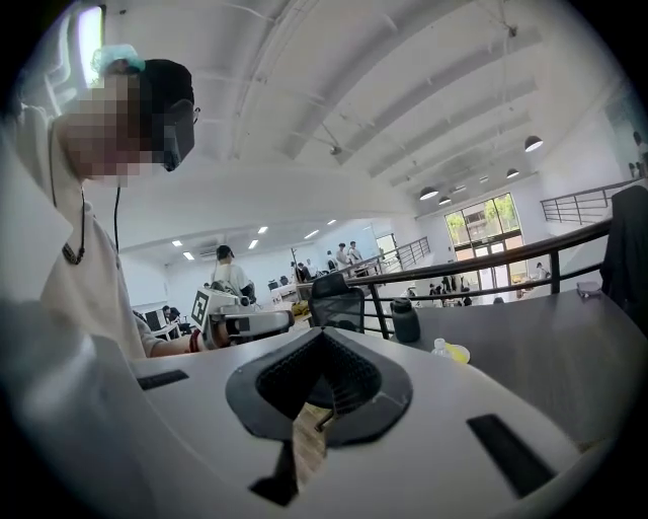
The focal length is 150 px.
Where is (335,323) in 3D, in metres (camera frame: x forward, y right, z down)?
(0.917, 0.069, 0.424)

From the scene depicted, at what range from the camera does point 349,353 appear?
0.080m

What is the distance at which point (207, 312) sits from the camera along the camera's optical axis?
0.194 metres

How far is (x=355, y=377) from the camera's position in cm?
7.3

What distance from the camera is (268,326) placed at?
18.9cm

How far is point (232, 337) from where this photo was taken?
7.63 inches

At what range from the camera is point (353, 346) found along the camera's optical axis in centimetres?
8.4

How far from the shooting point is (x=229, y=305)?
22.9 centimetres

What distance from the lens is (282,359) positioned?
0.072 metres

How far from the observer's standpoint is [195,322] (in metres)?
0.205
